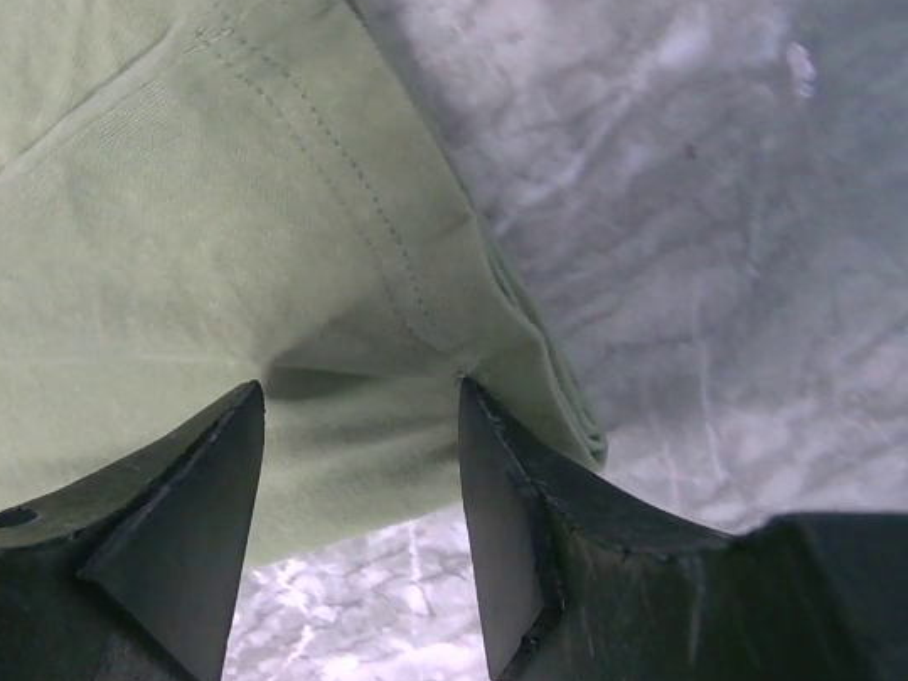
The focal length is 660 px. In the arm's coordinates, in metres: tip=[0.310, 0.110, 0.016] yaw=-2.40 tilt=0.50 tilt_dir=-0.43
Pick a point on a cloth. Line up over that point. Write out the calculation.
Cloth: at (142, 179)
Where the gripper would land: (368, 382)
Error right in the image ≈ -0.053 m
Error up in the image ≈ 0.046 m
Image right, in the arm's axes = (cos(yaw), sin(yaw)) = (cos(-2.40), sin(-2.40)) = (-0.737, -0.675)
Image up, in the arm's axes = (-sin(yaw), cos(yaw)) = (0.675, -0.737)
Move = error right × image right + error up × image up = -0.053 × (-0.737, -0.675) + 0.046 × (0.675, -0.737) = (0.070, 0.002) m
New position = tip + move = (0.310, 0.110) + (0.070, 0.002) = (0.380, 0.112) m
Distance to move = √(0.070² + 0.002²) = 0.070 m
Already lined up (within 0.02 m)? 0.070 ≥ 0.02, so no
